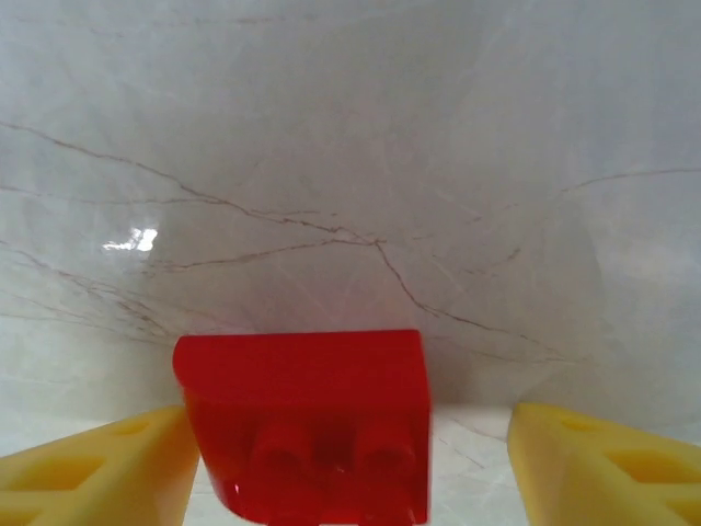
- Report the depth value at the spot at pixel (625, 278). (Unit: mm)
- 75 mm
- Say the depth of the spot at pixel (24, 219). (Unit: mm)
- 75 mm
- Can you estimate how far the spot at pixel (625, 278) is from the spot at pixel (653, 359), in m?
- 0.021 m
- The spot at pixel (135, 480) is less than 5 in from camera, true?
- yes
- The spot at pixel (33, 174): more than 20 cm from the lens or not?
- no
